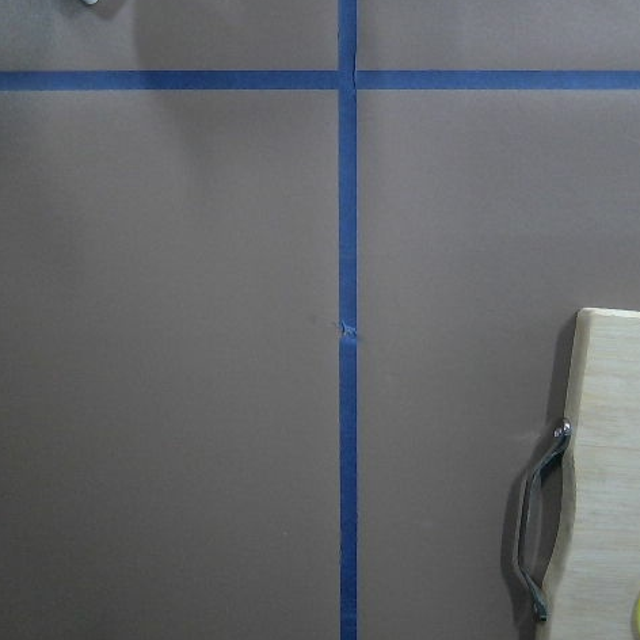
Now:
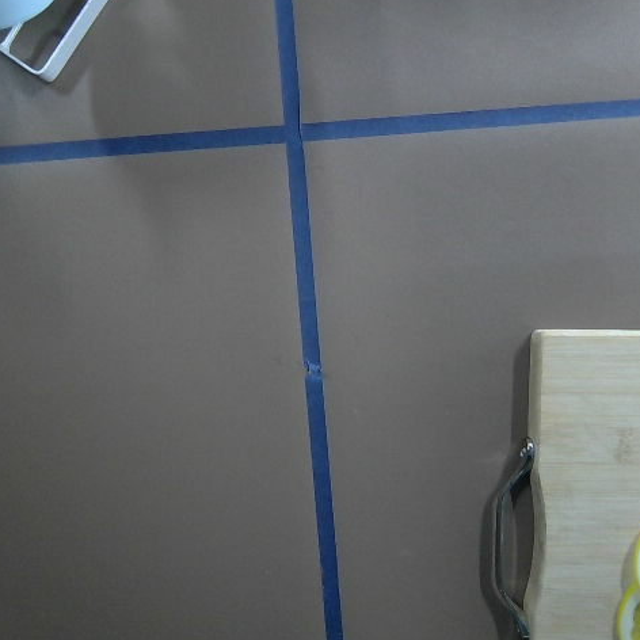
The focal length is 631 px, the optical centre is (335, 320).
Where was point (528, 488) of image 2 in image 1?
[558, 469]
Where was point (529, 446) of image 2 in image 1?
[565, 427]
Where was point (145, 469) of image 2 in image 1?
[168, 421]
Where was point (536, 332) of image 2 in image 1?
[584, 310]
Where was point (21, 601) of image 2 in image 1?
[32, 545]
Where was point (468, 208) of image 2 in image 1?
[525, 174]
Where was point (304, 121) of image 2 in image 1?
[359, 67]
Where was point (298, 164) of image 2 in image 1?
[350, 114]
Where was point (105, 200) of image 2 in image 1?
[142, 136]
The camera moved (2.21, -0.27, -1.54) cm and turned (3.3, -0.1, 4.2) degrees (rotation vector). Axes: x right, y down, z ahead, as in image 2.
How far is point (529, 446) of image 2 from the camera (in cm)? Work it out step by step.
In image 1: (565, 427)
Lens distortion: small
Corrected for the turn = (565, 427) rotated by (-3.3, 0.1, -4.2) degrees = (577, 447)
Parallax in x = 577 - 529 = 48 px
Pixels from centre = 577 - 335 = 242 px
Depth = (focal length · move right - pixels from centre · move ahead) / parallax = (631 · 2.21 - 242 · (-1.54)) / 48 = (1394.51 - (-372.68)) / 48 = 1767.19 / 48 = 36.8 cm
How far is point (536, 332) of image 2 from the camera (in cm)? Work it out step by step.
In image 1: (584, 310)
Lens distortion: small
Corrected for the turn = (584, 310) rotated by (-3.3, 0.1, -4.2) degrees = (585, 328)
Parallax in x = 585 - 536 = 49 px
Pixels from centre = 585 - 335 = 250 px
Depth = (focal length · move right - pixels from centre · move ahead) / parallax = (631 · 2.21 - 250 · (-1.54)) / 49 = (1394.51 - (-385)) / 49 = 1779.51 / 49 = 36.3 cm
